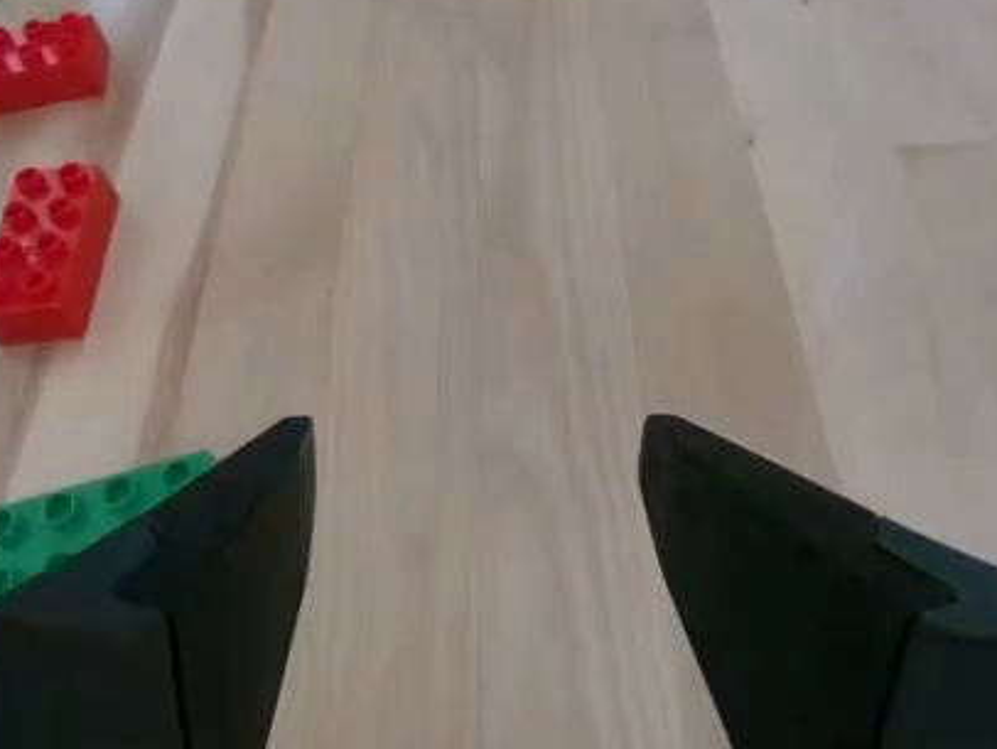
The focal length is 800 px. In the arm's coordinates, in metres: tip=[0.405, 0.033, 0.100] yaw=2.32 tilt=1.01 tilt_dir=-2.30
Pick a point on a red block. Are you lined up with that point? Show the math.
Red block: pixel (38, 283)
Going straight down, the gripper lands at: (502, 645)
Offset right in the picture ≈ -0.139 m
Offset up in the picture ≈ 0.109 m
Picture right, in the arm's axes = (cos(yaw), sin(yaw)) = (cos(2.32), sin(2.32)) = (-0.681, 0.732)
Picture up, in the arm's axes = (-sin(yaw), cos(yaw)) = (-0.732, -0.681)
Move = offset right * picture right + offset up * picture up = -0.139 * (-0.681, 0.732) + 0.109 * (-0.732, -0.681) = (0.015, -0.176) m
New position = tip + move = (0.405, 0.033) + (0.015, -0.176) = (0.420, -0.143) m
Length of the move = sqrt(0.015^2 + (-0.176)^2) = 0.177 m
Lined up (within 0.02 m)? 0.177 >= 0.02, so no
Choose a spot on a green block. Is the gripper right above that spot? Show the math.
Green block: pixel (38, 529)
Going straight down, the gripper lands at: (502, 645)
Offset right in the picture ≈ -0.116 m
Offset up in the picture ≈ 0.026 m
Picture right, in the arm's axes = (cos(yaw), sin(yaw)) = (cos(2.32), sin(2.32)) = (-0.681, 0.732)
Picture up, in the arm's axes = (-sin(yaw), cos(yaw)) = (-0.732, -0.681)
Move = offset right * picture right + offset up * picture up = -0.116 * (-0.681, 0.732) + 0.026 * (-0.732, -0.681) = (0.060, -0.103) m
New position = tip + move = (0.405, 0.033) + (0.060, -0.103) = (0.465, -0.070) m
Length of the move = sqrt(0.060^2 + (-0.103)^2) = 0.119 m
Lined up (within 0.02 m)? 0.119 >= 0.02, so no
